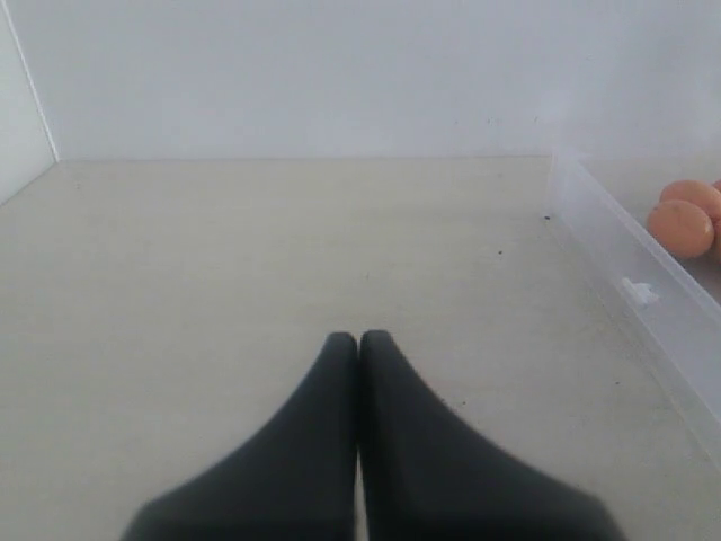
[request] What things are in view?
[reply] Dark gripper fingers, beige surface, pale walls, whitish divider, rounded orange-brown objects
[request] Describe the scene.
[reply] A mostly empty beige surface is bordered by pale walls at the back and left. On the right, a low whitish divider separates off some rounded orange-brown objects that look like eggs. The dark fingers of a gripper reach in from the bottom.
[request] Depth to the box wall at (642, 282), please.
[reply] The box wall at (642, 282) sits about 28.4cm away.
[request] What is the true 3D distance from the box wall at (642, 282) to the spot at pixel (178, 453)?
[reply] It comes to 23.5cm.
